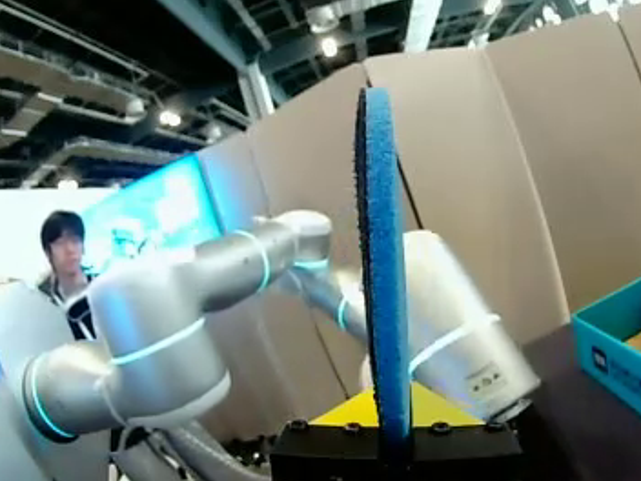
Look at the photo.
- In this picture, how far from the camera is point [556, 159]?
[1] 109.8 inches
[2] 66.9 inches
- [2]
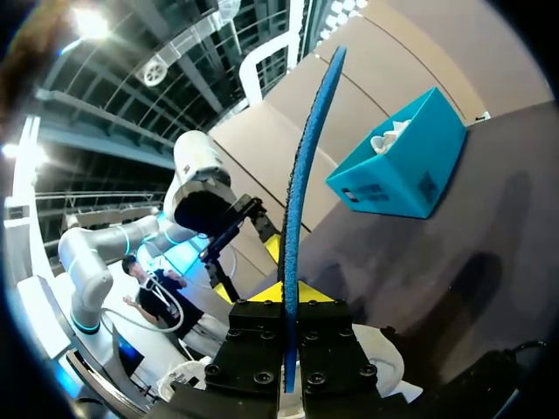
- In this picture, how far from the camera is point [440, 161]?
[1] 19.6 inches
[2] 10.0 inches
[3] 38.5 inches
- [2]
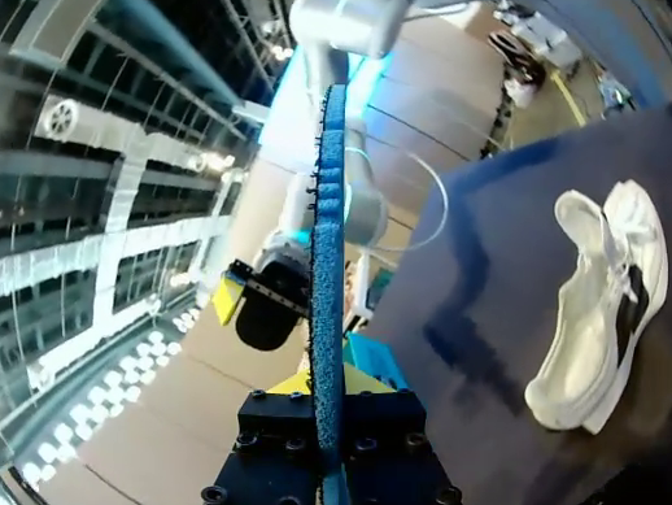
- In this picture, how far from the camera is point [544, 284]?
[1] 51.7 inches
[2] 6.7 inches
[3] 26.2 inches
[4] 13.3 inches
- [4]
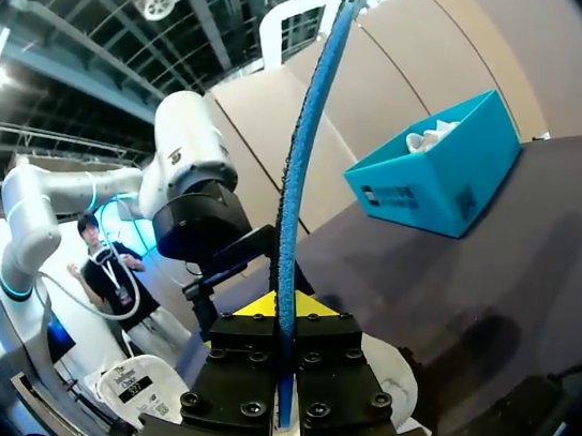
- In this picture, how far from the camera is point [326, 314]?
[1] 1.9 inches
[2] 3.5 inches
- [2]
